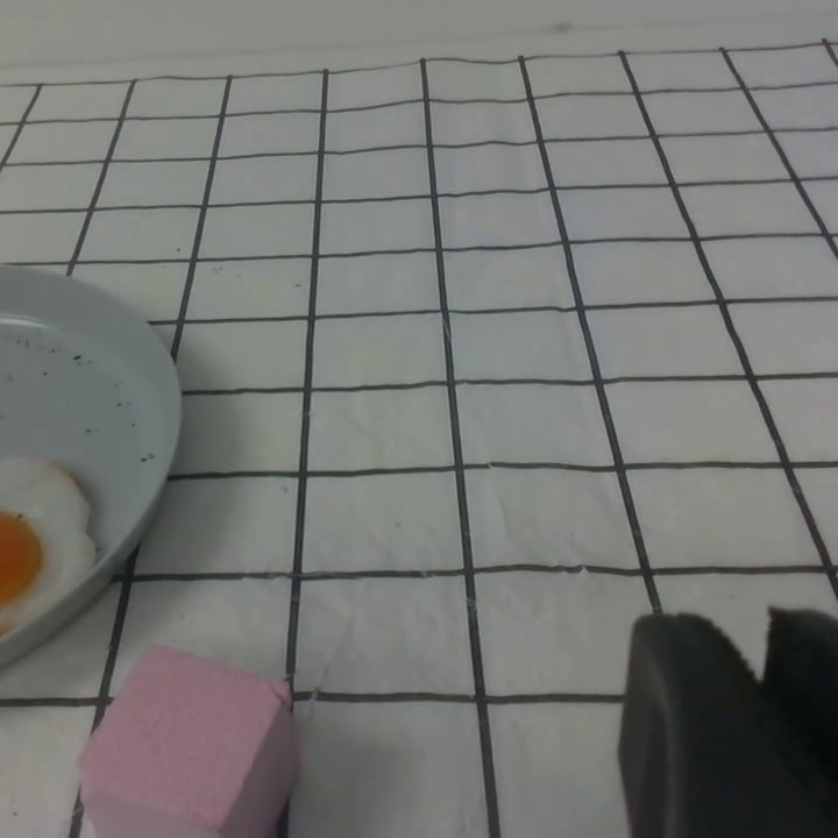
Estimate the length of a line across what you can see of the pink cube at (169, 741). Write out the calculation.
Real size: about 4.6 cm
Edges: (89, 741), (297, 741)
Size in the image = 297 - 89 = 208 px
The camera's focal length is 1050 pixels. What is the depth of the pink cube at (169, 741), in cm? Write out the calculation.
Depth = focal length * real size / size in the image = 1050 * 4.6 / 208 = 23.2 cm
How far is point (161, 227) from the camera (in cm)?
43.0
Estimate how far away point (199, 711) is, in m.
0.23
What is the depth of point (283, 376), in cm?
35.5
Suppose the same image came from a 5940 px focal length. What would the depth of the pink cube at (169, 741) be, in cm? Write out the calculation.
Depth = focal length * real size / size in the image = 5940 * 4.6 / 208 = 131.4 cm
